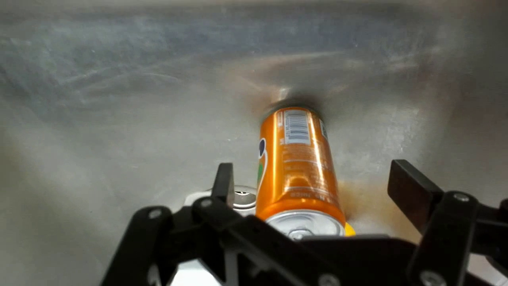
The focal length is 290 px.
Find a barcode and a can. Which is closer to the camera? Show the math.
Barcode: pixel (295, 116), depth ≈ 22.3 cm
Can: pixel (297, 201), depth ≈ 15.9 cm
Compare the depths: 15.9 < 22.3
Answer: can
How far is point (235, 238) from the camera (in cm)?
8.8
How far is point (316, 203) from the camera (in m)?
0.16
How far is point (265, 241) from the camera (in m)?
0.08
